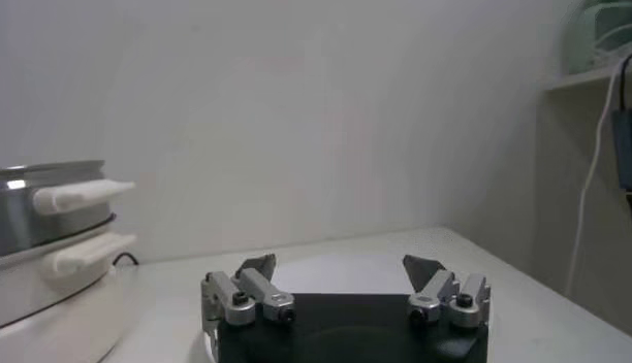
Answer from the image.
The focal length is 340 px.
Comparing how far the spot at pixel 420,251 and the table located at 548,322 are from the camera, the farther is the spot at pixel 420,251.
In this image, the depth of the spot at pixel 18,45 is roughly 66.8 centimeters.
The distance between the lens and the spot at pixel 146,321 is 46.9 centimeters.
